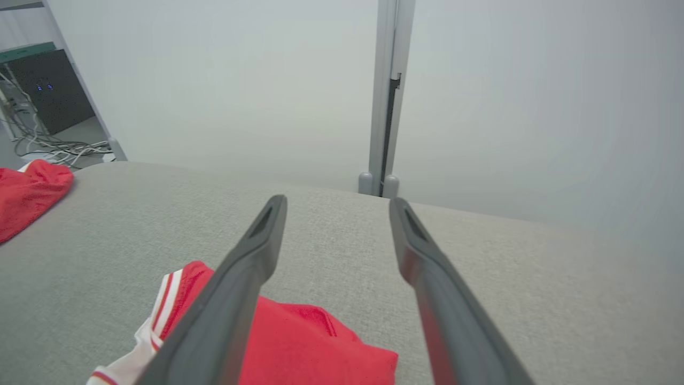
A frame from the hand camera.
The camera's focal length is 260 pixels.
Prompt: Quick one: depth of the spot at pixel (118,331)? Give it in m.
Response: ~0.244 m

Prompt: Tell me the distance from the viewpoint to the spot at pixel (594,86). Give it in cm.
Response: ~46.3 cm

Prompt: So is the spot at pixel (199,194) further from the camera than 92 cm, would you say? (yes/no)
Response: no

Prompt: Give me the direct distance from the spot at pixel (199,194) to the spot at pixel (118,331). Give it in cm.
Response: ~23.6 cm

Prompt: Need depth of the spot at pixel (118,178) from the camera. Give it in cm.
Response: ~49.7 cm

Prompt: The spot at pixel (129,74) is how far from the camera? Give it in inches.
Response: ~30.5 in

